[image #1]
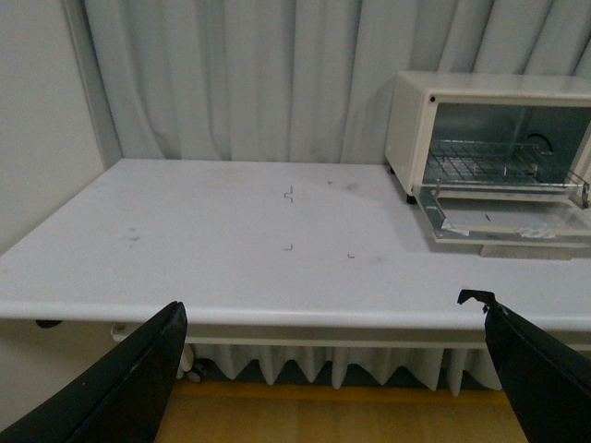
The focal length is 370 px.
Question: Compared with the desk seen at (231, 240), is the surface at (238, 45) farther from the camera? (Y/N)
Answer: Y

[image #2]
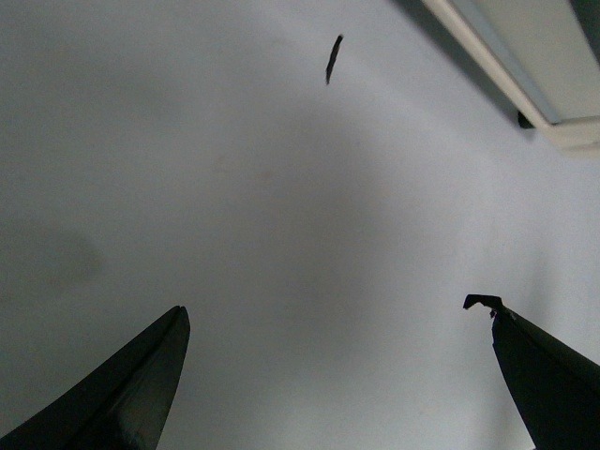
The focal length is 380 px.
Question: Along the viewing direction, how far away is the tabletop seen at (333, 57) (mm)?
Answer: 153 millimeters

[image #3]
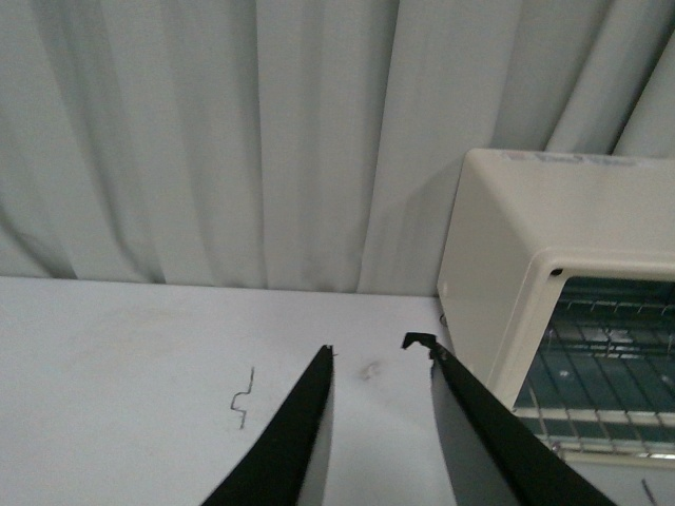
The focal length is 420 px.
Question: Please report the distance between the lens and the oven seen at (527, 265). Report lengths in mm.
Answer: 285 millimeters

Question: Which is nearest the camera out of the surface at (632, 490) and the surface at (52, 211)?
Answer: the surface at (632, 490)

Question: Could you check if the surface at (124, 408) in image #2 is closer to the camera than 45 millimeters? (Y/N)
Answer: N

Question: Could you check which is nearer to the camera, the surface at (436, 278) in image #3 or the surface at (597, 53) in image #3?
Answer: the surface at (597, 53) in image #3

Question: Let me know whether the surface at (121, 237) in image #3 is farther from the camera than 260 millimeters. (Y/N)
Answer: Y

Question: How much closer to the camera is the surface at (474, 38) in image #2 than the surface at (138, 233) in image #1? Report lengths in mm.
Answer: 433 millimeters

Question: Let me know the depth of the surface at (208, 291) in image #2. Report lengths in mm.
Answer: 126 millimeters

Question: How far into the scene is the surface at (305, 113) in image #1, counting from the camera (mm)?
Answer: 759 millimeters

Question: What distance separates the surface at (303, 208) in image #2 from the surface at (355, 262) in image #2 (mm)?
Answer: 40 millimeters

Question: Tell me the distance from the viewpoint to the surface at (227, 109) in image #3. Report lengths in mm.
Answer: 413 millimeters

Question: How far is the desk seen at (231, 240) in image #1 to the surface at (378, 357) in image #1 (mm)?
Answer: 553 millimeters

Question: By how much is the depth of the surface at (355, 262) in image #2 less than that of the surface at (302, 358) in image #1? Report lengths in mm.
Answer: 751 millimeters

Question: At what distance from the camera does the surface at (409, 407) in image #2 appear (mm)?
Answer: 208 millimeters

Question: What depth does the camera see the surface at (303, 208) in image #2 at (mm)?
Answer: 150 millimeters

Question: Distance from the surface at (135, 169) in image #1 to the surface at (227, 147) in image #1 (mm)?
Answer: 210 millimeters

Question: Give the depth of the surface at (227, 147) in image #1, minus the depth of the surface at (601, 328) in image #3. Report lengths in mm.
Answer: 371 millimeters

